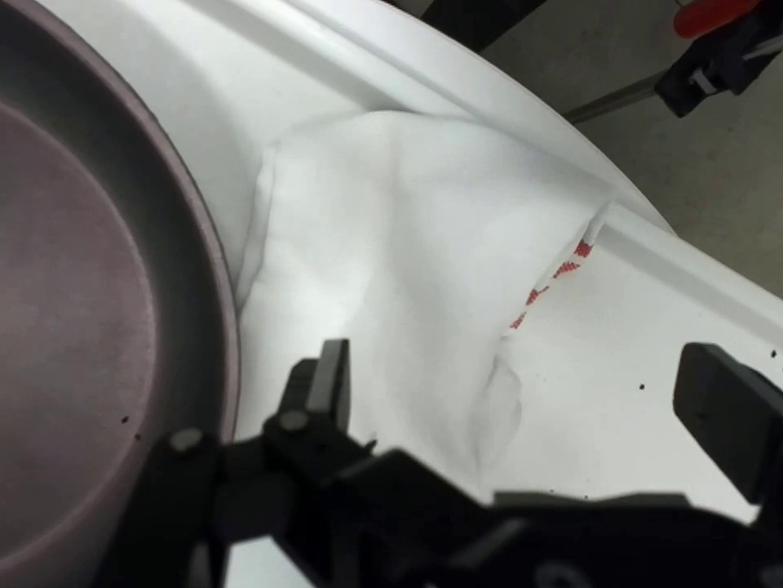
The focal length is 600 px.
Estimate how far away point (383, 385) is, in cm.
29.9
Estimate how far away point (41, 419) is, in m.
0.277
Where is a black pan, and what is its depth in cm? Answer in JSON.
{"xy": [59, 344], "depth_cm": 27.5}
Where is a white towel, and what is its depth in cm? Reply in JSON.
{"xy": [421, 223], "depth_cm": 29.6}
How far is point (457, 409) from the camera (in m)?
0.292
